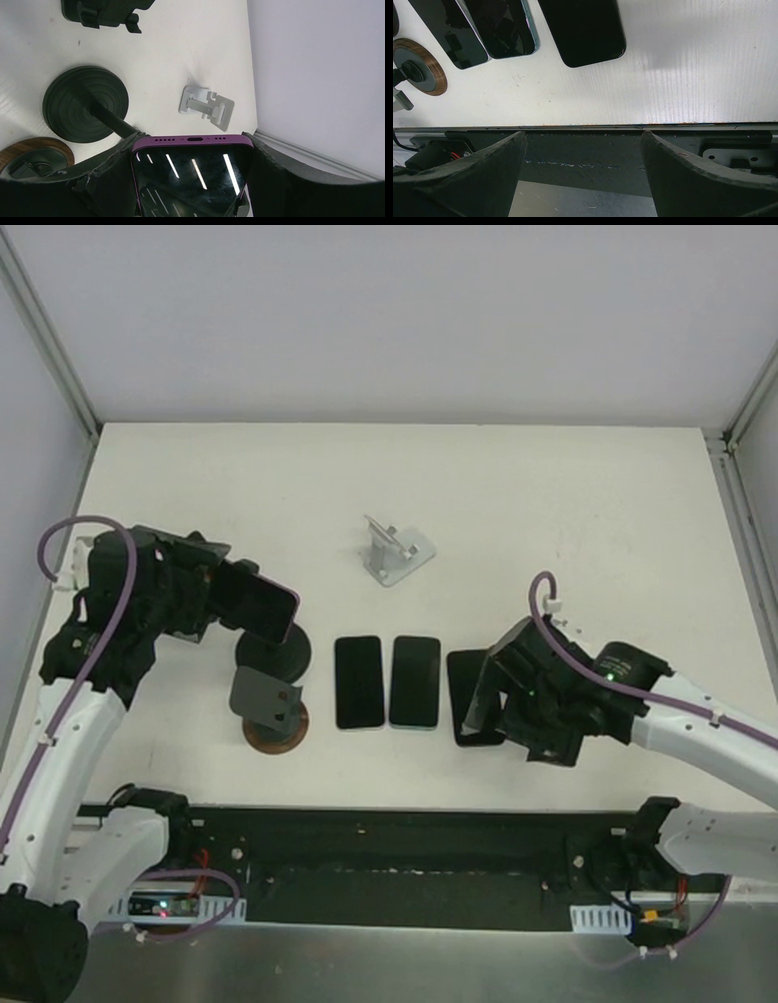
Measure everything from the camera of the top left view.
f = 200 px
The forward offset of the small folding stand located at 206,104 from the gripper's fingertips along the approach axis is one hundred ninety-five millimetres.
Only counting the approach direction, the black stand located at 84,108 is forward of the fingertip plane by eighty-nine millimetres.
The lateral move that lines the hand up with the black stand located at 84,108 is one hundred forty-eight millimetres to the left.
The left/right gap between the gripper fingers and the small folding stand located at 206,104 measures twenty-five millimetres to the right.
